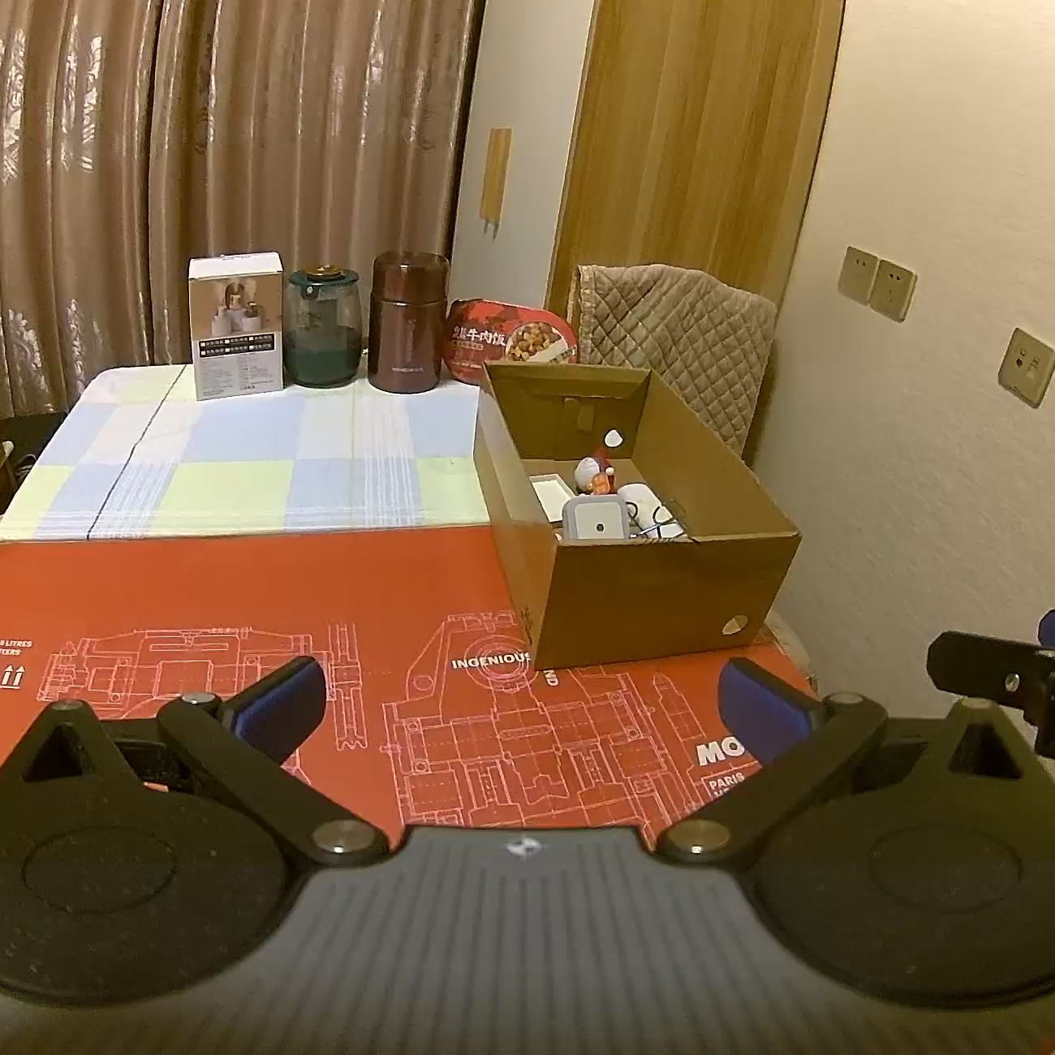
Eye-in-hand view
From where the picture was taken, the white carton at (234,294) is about 71 cm away.
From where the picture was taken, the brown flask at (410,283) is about 78 cm away.
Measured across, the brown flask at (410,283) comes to 11 cm.
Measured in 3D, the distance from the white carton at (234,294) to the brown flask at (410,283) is 24 cm.
